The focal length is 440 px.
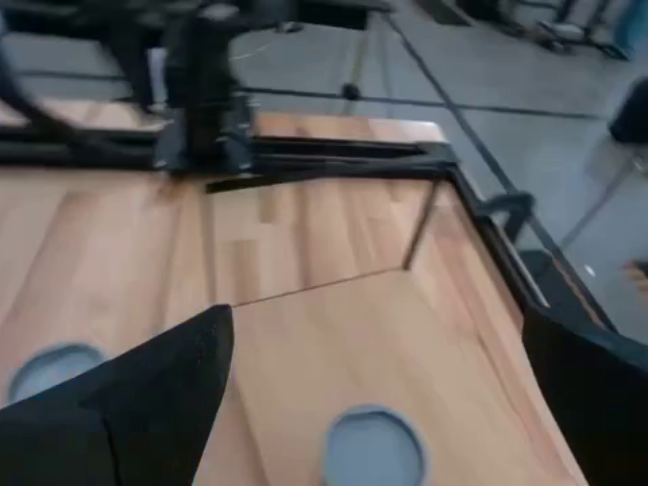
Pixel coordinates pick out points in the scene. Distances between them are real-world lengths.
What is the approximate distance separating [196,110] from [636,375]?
1.804 feet

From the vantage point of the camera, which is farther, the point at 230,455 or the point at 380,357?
the point at 380,357

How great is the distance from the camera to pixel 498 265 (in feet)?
1.79

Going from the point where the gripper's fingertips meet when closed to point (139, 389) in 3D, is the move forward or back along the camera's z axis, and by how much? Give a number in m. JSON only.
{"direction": "back", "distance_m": 0.041}

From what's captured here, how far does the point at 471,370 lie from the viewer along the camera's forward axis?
380mm

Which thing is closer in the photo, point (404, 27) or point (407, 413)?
point (407, 413)

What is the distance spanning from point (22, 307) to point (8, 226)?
124 millimetres

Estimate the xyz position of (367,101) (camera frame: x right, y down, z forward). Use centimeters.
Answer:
(29.8, -94.7, 293.6)

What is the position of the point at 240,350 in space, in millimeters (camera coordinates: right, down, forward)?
(-68, 89, 367)

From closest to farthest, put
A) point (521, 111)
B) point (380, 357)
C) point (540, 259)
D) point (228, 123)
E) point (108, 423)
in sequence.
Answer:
point (108, 423), point (380, 357), point (228, 123), point (540, 259), point (521, 111)

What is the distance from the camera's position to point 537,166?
102.98 inches

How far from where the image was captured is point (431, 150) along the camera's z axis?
713 millimetres

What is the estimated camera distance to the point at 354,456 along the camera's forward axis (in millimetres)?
265

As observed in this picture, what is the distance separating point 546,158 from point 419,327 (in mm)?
2719

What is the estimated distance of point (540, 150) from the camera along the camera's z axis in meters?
2.77

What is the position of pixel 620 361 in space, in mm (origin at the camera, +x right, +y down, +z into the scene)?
(51, 20, 72)

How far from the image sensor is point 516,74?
3716 millimetres

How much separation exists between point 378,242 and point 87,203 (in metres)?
0.36

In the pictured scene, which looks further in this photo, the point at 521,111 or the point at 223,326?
the point at 521,111

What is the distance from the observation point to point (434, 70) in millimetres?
3496

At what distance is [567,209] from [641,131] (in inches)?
56.97

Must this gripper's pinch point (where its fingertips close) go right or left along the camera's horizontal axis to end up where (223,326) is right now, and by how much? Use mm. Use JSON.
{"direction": "left", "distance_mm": 38}

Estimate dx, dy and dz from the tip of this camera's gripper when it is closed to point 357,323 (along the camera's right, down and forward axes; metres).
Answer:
(0.015, 0.054, 0.293)

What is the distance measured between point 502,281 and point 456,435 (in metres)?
0.25

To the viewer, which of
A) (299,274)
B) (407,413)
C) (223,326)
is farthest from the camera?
(299,274)

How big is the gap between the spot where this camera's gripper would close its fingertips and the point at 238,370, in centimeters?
27.2

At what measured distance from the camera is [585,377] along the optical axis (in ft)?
0.26
